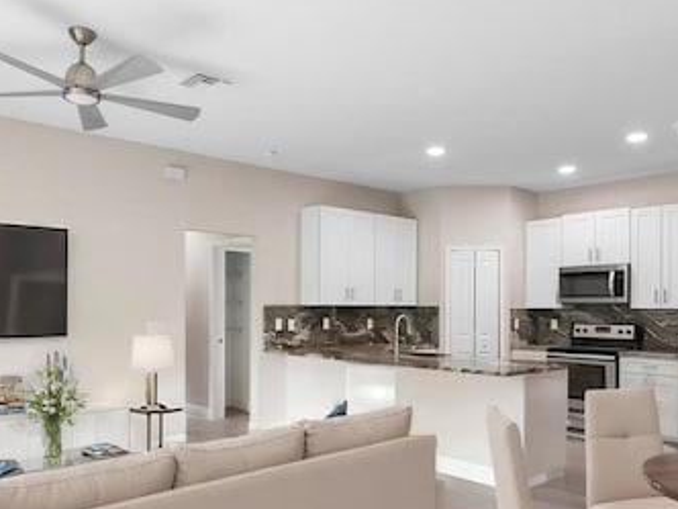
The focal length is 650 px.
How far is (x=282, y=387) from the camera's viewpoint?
6.91 meters

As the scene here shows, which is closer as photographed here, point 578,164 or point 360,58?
point 360,58

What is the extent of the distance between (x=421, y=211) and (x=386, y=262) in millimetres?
904

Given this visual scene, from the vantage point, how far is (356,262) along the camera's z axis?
24.7ft

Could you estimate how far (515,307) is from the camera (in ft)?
25.9

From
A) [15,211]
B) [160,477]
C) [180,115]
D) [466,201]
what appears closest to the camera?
[160,477]

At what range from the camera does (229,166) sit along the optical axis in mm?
6605

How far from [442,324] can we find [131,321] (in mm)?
3900

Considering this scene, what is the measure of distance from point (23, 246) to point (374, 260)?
3.94m

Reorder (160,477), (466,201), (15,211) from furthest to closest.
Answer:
(466,201) → (15,211) → (160,477)

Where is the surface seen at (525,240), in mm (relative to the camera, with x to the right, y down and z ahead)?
(2278, -151, 8022)

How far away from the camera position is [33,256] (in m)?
5.14

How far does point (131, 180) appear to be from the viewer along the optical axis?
19.1 feet

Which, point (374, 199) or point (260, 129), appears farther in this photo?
point (374, 199)

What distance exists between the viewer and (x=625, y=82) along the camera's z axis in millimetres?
4322

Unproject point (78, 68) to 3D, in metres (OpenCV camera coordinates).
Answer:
(-1.29, -0.90, 3.24)

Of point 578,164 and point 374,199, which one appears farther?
point 374,199

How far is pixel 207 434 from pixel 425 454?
4223 mm

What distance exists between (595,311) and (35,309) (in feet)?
19.8

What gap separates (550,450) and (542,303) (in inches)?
119

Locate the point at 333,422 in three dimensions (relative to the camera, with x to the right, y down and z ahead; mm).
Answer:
(-24, 730, 2745)

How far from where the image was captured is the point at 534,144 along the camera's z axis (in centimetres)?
588

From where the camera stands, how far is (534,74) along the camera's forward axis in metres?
4.16
